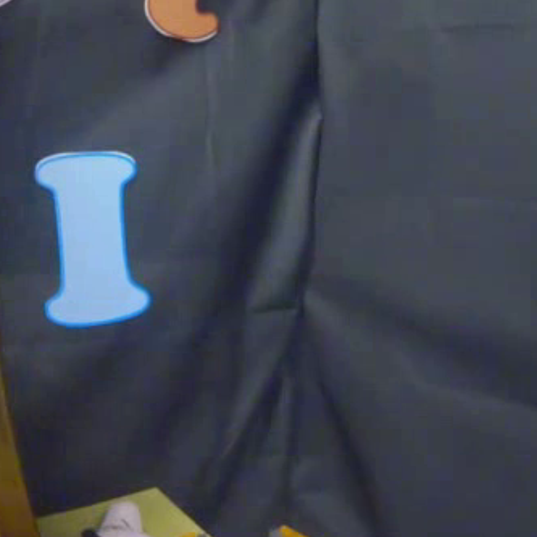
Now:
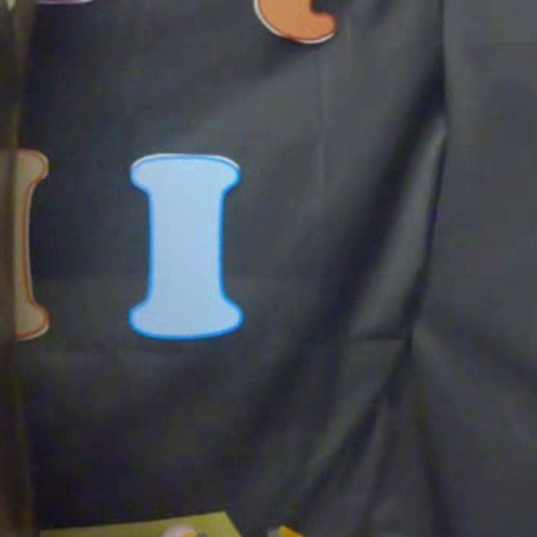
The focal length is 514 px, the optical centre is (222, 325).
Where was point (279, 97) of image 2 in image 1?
[169, 93]
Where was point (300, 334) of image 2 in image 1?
[204, 311]
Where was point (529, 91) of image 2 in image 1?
[401, 76]
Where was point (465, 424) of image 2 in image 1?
[365, 380]
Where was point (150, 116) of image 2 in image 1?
[51, 118]
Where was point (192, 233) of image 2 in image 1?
[97, 225]
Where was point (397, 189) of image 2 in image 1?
[279, 172]
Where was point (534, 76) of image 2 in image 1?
[405, 63]
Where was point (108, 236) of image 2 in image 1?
[19, 233]
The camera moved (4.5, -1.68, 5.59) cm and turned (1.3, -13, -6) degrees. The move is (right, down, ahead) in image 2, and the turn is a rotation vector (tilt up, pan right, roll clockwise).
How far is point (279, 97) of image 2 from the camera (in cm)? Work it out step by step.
Same point in image 1: (169, 93)
Lens distortion: too large to triangulate
Depth ≈ 73.7 cm
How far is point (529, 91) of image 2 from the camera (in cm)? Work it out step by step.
Same point in image 1: (401, 76)
Lens distortion: too large to triangulate
Depth ≈ 61.7 cm
